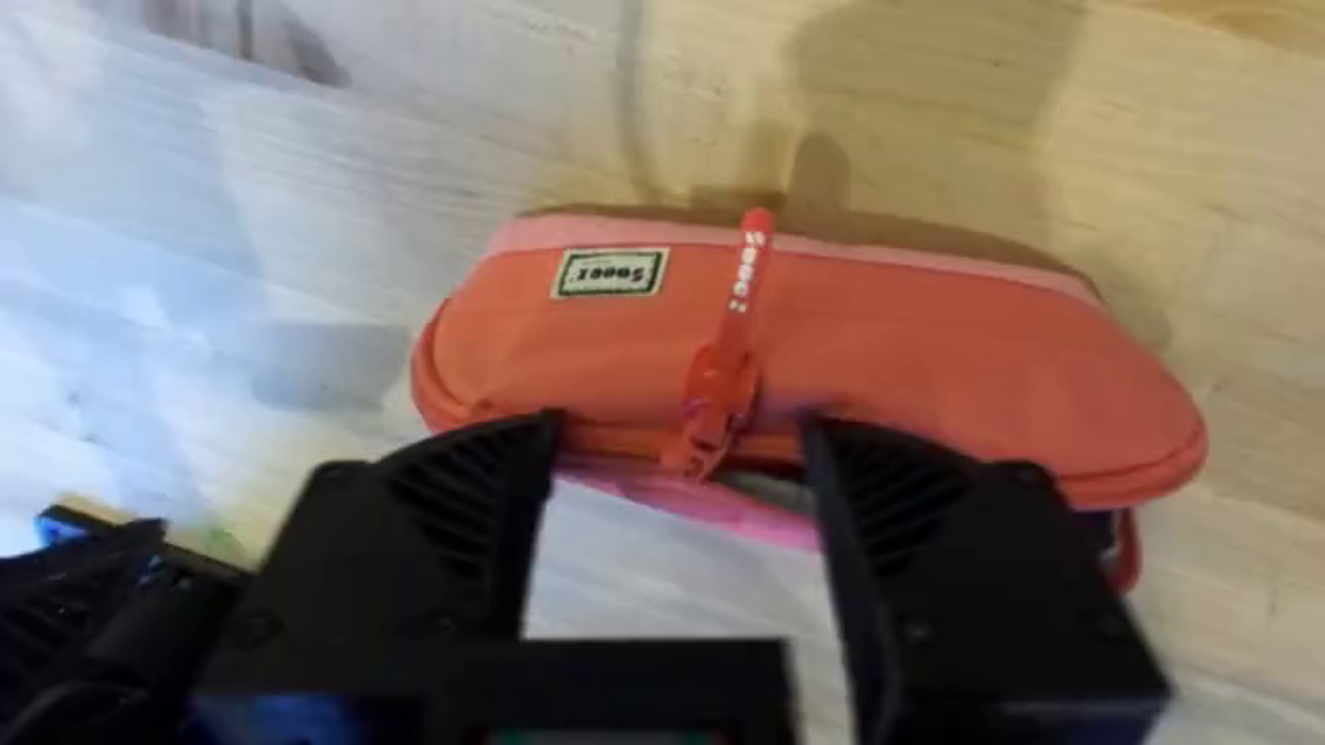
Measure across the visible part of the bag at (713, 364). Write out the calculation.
Actual size ≈ 23.1 cm
Edges: (440, 308), (1198, 465)
Apparent size = √((1198 - 440)² + (465 - 308)²) = 774 px
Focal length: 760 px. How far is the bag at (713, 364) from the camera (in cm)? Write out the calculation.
Distance from the camera = focal length × actual size / apparent size = 760 × 23.1 / 774 = 22.7 cm
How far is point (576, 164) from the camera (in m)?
0.270
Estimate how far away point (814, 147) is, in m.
0.248
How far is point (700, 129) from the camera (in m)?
0.254
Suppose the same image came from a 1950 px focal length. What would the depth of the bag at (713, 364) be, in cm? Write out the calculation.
Distance from the camera = focal length × actual size / apparent size = 1950 × 23.1 / 774 = 58.2 cm
